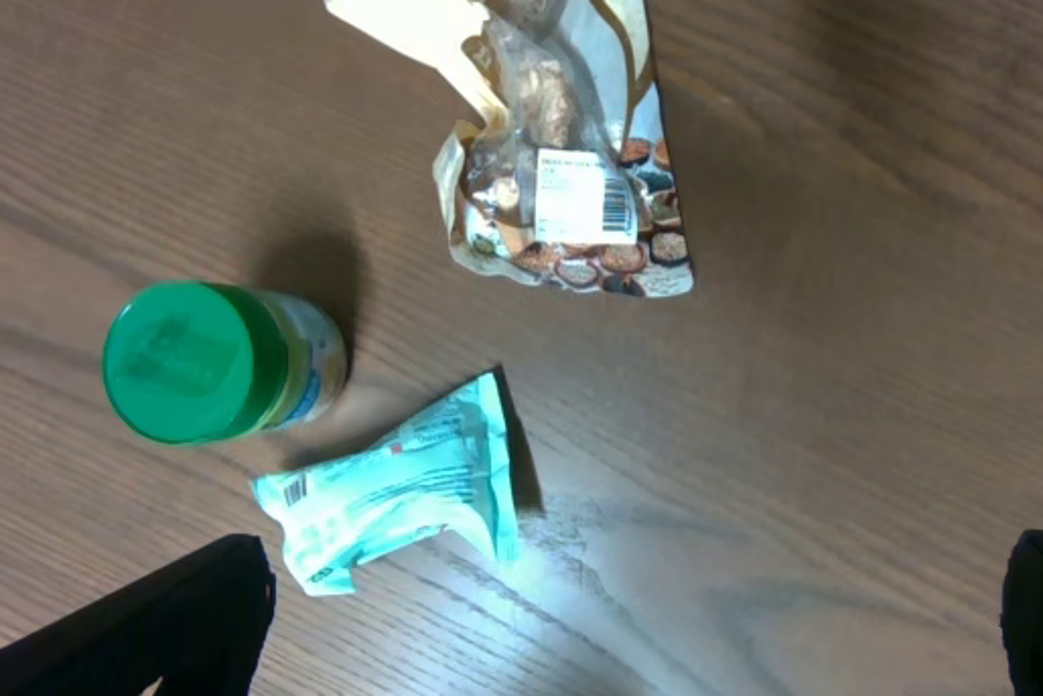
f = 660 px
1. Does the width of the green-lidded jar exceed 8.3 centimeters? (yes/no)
No.
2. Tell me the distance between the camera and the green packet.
The picture puts the green packet at a depth of 29 centimeters.
